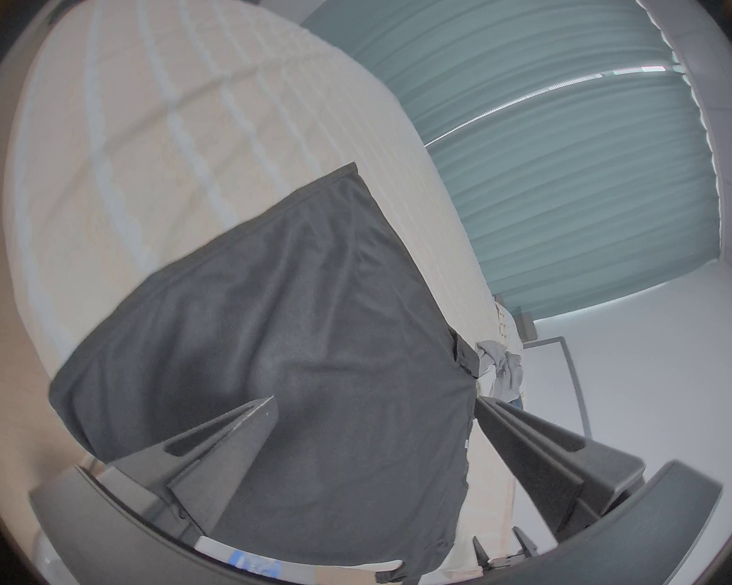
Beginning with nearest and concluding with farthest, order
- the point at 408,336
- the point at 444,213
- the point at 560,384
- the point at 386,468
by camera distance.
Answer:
the point at 386,468 → the point at 408,336 → the point at 444,213 → the point at 560,384

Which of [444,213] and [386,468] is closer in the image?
[386,468]

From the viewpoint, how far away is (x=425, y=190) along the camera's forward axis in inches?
26.99

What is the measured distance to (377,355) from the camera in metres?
0.245

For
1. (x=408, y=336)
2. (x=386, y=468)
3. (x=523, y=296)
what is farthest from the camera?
(x=523, y=296)

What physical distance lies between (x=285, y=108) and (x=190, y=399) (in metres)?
0.347

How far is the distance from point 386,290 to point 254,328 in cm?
18.9

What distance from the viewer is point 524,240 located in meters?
1.347

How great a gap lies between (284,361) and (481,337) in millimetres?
789

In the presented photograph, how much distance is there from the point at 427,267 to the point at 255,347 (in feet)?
1.298

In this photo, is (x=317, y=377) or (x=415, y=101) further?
(x=415, y=101)

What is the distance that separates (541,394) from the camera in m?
1.013

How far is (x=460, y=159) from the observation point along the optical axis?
127.8cm

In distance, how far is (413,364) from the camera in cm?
29.9

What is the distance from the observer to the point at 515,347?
1069 mm

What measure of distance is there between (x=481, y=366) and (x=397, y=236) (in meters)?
0.482

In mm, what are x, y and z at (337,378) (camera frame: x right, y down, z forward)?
(-27, 81, 193)

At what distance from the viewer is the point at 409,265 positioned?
373mm

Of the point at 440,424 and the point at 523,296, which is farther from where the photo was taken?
the point at 523,296

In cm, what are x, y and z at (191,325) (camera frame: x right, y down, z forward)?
(-11.1, 2.0, 11.5)

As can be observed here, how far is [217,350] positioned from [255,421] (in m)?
0.070

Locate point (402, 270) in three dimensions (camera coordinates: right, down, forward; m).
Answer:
(0.060, -0.037, 0.350)

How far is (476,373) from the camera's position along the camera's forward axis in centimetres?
50.1
